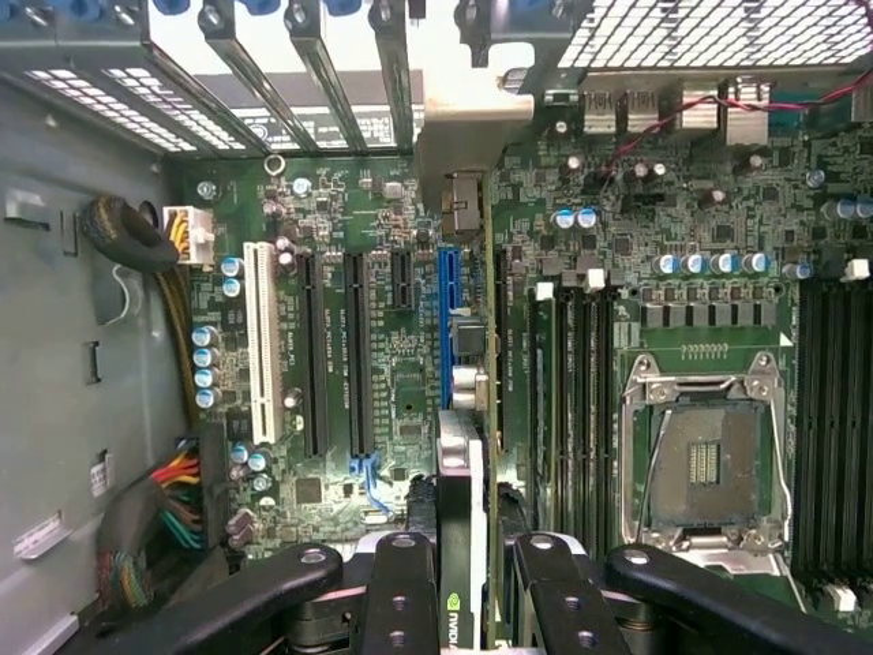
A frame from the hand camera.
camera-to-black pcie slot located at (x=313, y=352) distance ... 24.0 centimeters
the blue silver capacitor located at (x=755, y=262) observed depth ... 23.3 centimeters
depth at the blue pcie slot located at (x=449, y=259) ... 23.2 centimeters
